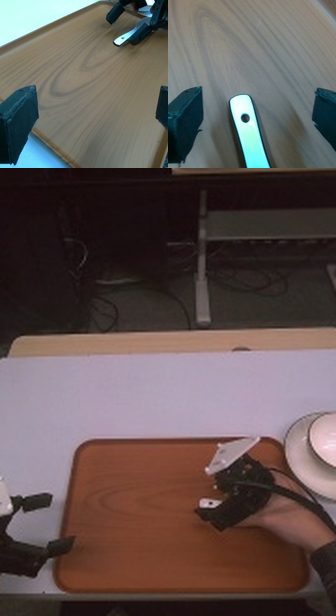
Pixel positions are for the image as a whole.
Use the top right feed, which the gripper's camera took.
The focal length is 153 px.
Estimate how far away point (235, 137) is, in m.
0.111
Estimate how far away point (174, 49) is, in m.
0.137
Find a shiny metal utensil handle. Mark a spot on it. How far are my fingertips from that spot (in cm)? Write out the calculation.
Where the fingertips would meet: pixel (255, 93), depth ≈ 11.2 cm
Shiny metal utensil handle: pixel (249, 133), depth ≈ 10.2 cm
Forward = object depth - fingertip depth = 10.2 - 11.2 = -1.0 cm
Right of the fingertips ≈ -0.5 cm
Down from the fingertips ≈ 2.7 cm
Distance = √(forward² + right² + down²) = √((-1.0)² + (-0.5)² + 2.7²) = 2.9 cm
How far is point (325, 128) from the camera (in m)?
0.081
